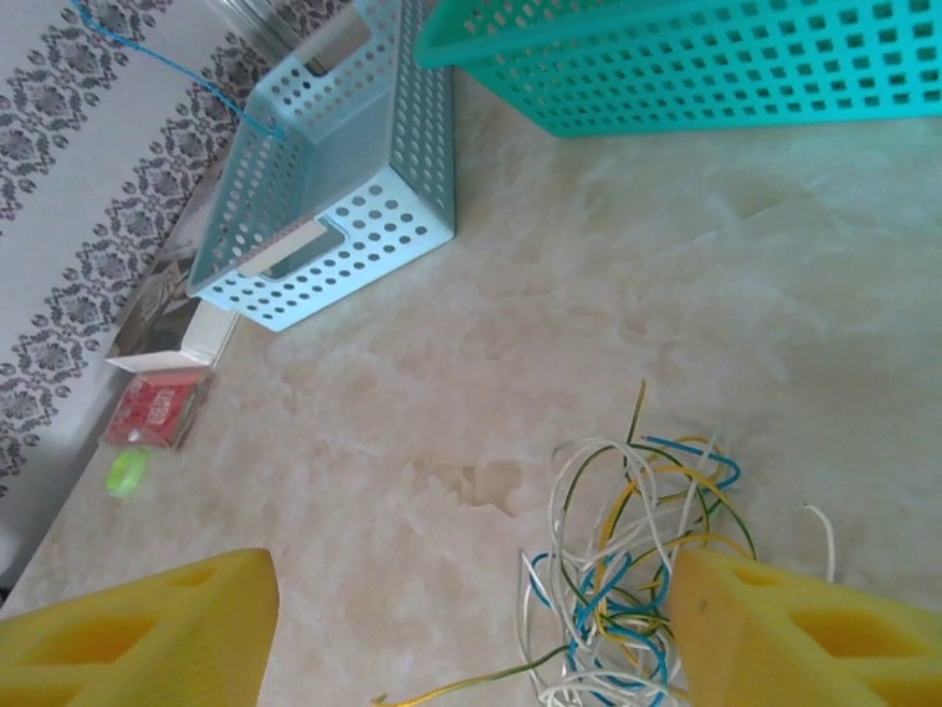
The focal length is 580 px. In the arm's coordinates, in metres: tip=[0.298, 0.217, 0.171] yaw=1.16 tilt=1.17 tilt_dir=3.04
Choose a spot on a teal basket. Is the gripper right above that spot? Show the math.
Teal basket: pixel (707, 59)
Spot straight below the gripper: (738, 678)
Error right in the picture ≈ 0.067 m, ignoring height (the point only appears left of the landing spot because of the viewpoint)
Error up in the picture ≈ 0.233 m
Picture right, in the arm's axes = (cos(yaw), sin(yaw)) = (cos(1.16), sin(1.16)) = (0.399, 0.917)
Picture up, in the arm's axes = (-sin(yaw), cos(yaw)) = (-0.917, 0.399)
Move = error right × picture right + error up × picture up = 0.067 × (0.399, 0.917) + 0.233 × (-0.917, 0.399) = (-0.187, 0.154) m
Target = tip + move = (0.298, 0.217) + (-0.187, 0.154) = (0.111, 0.371) m
Distance to move = √((-0.187)² + 0.154²) = 0.242 m
Lined up (within 0.02 m)? 0.242 ≥ 0.02, so no
